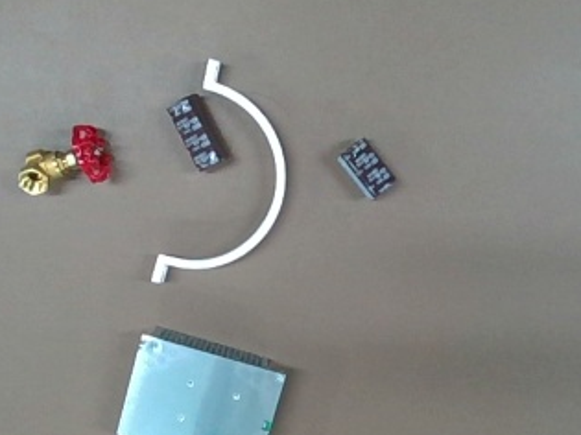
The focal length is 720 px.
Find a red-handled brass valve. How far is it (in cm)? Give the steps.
Position in the image: (89, 155)
Edges: (22, 168), (107, 150)
Size in pixels = √((107 − 22)² + (168 − 150)²) = 87 px
Real size ≈ 7.4 cm
Depth = focal length × real size ÷ size in pixels = 720 × 7.4 ÷ 87 = 61.2 cm
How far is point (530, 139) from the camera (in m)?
0.624
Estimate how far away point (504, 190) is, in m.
0.631
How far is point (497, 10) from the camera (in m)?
0.608
